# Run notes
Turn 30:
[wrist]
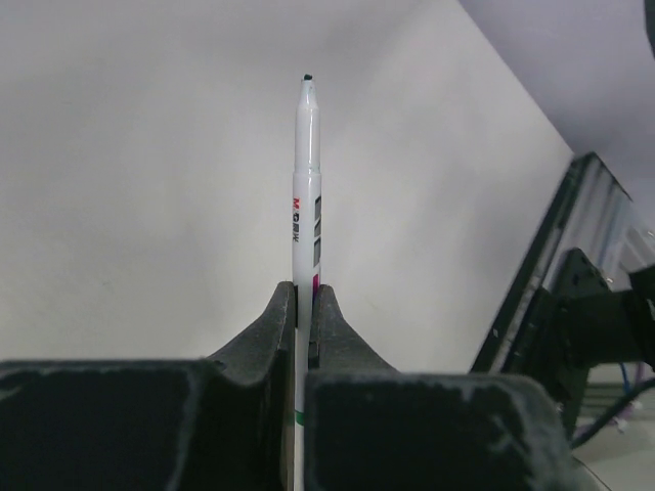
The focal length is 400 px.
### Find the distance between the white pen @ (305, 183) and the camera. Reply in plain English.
The camera is 12.9 cm from the white pen @ (305, 183).

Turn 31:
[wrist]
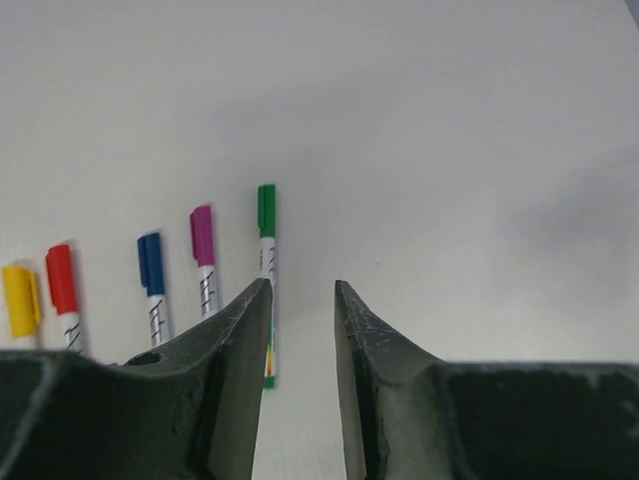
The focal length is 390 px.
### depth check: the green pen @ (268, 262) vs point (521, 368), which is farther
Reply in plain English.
Probably the green pen @ (268, 262).

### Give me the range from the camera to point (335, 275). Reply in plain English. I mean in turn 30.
Maybe 28.2 cm.

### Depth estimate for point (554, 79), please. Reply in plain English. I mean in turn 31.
About 42.2 cm from the camera.

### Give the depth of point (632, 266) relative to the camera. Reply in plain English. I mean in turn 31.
Depth: 37.8 cm.

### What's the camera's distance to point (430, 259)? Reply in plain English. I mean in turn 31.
Maybe 31.5 cm.

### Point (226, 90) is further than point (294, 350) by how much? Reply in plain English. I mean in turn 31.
4.0 cm farther.

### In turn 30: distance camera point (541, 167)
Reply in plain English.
Point (541, 167) sits about 47.3 cm away.

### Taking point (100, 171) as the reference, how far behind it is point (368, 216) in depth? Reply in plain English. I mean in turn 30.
Around 8.9 cm deeper.

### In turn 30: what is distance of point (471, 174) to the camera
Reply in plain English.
Point (471, 174) sits about 39.8 cm away.

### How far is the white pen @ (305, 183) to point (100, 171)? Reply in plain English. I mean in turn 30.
Looks like 15.6 cm.

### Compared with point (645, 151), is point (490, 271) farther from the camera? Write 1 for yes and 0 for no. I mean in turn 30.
0

